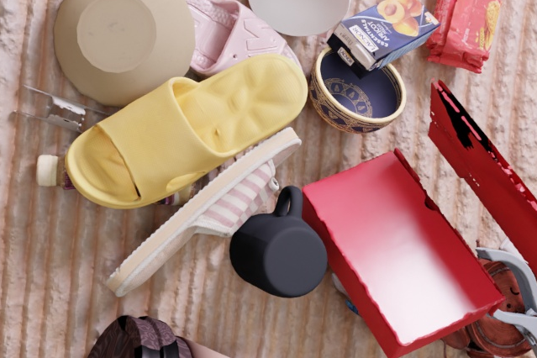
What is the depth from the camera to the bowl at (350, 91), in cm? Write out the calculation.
Opposite edges: (308, 91), (406, 91)
Real size across the line of sight ≈ 11.3 cm
Apparent size = 406 - 308 = 98 px
Focal length ≈ 770 px
Distance = focal length · real size / apparent size = 770 · 11.3 / 98 = 88.8 cm
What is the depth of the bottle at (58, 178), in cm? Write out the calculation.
Opposite edges: (36, 169), (192, 192)
Real size across the line of sight ≈ 16.8 cm
Apparent size = √((192 - 36)² + (192 - 169)²) = 158 px
Distance = focal length · real size / apparent size = 770 · 16.8 / 158 = 81.9 cm
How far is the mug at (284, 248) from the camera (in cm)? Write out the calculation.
Opposite edges: (229, 259), (302, 196)
Real size across the line of sight ≈ 10.7 cm
Apparent size = √((302 - 229)² + (259 - 196)²) = 96 px
Distance = focal length · real size / apparent size = 770 · 10.7 / 96 = 85.8 cm
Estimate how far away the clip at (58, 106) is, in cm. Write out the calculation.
Opposite edges: (23, 87), (109, 115)
Real size across the line of sight ≈ 9.5 cm
Apparent size = √((109 - 23)² + (115 - 87)²) = 90 px
Distance = focal length · real size / apparent size = 770 · 9.5 / 90 = 81.3 cm
